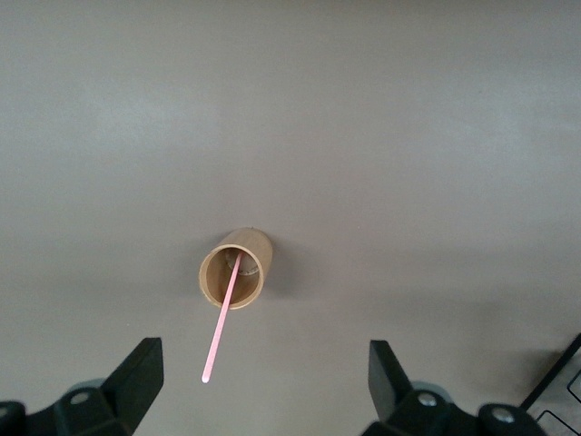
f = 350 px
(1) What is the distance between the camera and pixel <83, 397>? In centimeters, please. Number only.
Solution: 10.4
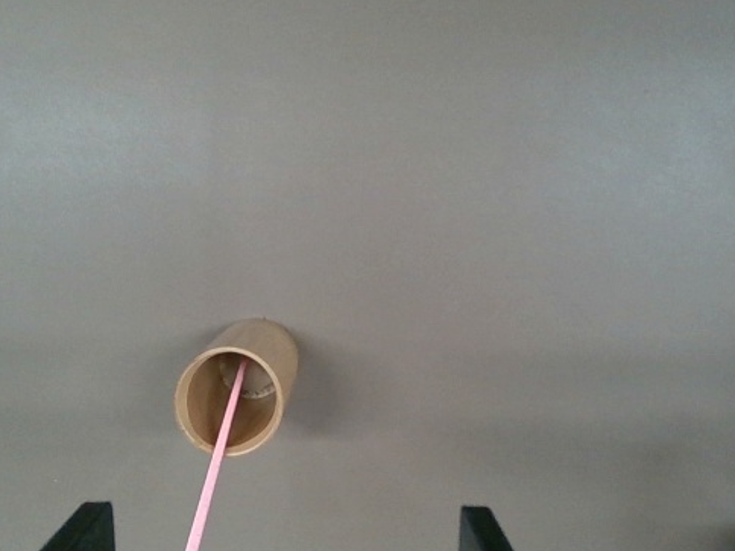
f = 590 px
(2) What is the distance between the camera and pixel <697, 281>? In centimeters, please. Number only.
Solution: 53.8
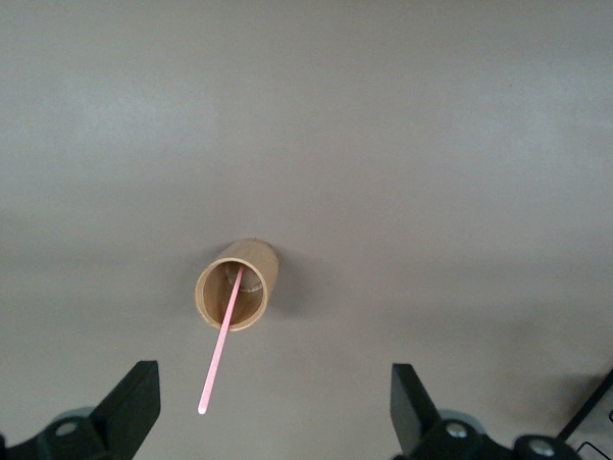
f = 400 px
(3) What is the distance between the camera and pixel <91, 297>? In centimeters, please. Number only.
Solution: 55.6
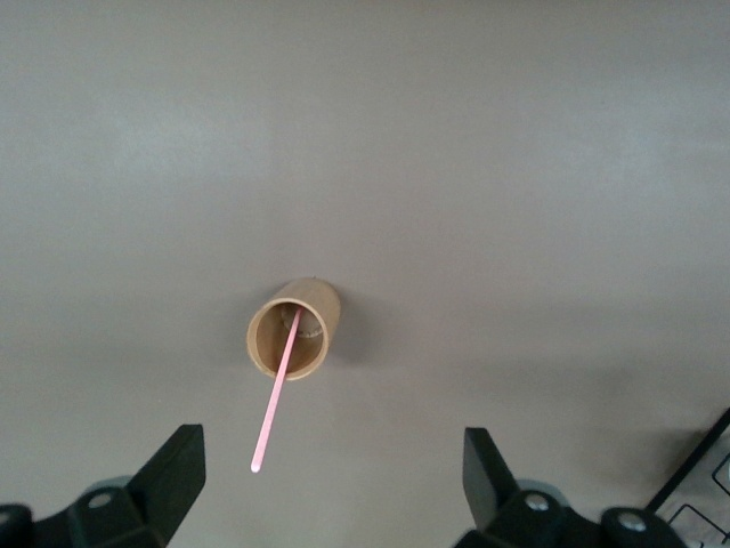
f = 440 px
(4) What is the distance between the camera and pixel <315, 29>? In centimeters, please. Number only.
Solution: 49.1
